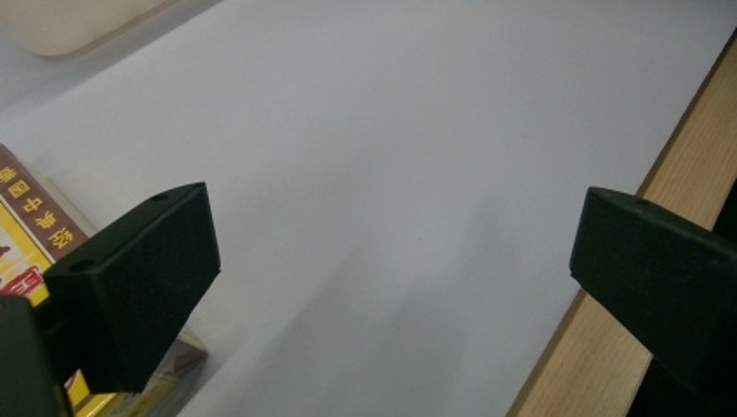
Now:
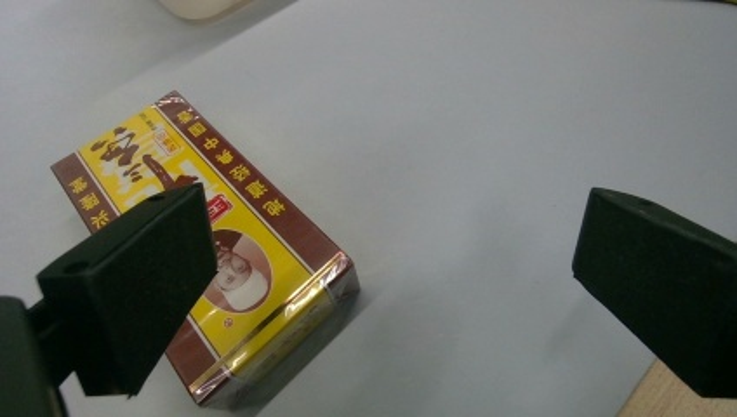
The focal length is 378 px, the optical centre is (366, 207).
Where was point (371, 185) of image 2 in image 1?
[231, 231]
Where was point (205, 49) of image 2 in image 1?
[65, 89]
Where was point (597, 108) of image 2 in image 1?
[470, 127]
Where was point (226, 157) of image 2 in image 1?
[48, 220]
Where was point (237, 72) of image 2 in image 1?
[97, 112]
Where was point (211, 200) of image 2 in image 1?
[22, 274]
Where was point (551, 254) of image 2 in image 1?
[416, 293]
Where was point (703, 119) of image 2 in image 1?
[570, 132]
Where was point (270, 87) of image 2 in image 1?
[132, 128]
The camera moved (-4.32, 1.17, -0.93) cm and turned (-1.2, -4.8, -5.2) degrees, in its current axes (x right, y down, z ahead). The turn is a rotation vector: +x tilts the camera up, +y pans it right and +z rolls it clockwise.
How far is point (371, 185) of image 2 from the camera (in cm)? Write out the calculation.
Match in image 1: (231, 231)
Lens distortion: small
Corrected for the turn = (231, 231) rotated by (1.2, 4.8, 5.2) degrees = (265, 212)
Parallax in x = 265 - 371 = -106 px
Pixels from centre = 265 - 366 = -101 px
Depth = (focal length · move right - pixels from centre · move ahead) / parallax = (378 · (-4.32) - (-101) · (-0.93)) / (-106) = (-1632.96 - 93.93) / (-106) = -1726.89 / (-106) = 16.3 cm
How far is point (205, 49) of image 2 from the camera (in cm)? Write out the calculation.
Match in image 1: (65, 89)
Lens distortion: small
Corrected for the turn = (65, 89) rotated by (1.2, 4.8, 5.2) degrees = (123, 63)
Parallax in x = 123 - 205 = -82 px
Pixels from centre = 123 - 366 = -243 px
Depth = (focal length · move right - pixels from centre · move ahead) / parallax = (378 · (-4.32) - (-243) · (-0.93)) / (-82) = (-1632.96 - 225.99) / (-82) = -1858.95 / (-82) = 22.7 cm
